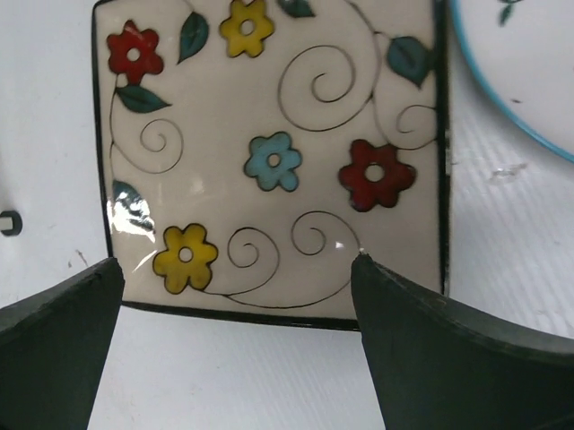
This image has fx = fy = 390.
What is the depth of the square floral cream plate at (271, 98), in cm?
23.9
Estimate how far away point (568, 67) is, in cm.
16.9
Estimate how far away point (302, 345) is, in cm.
24.0
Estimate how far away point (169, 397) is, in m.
0.287
